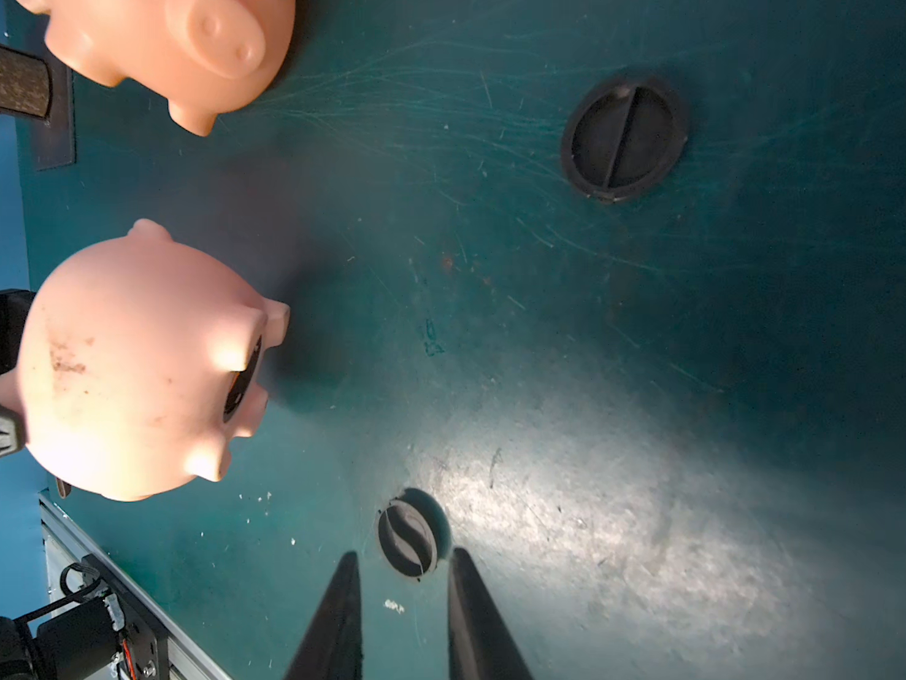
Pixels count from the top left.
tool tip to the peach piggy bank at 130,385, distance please ~12.8 cm
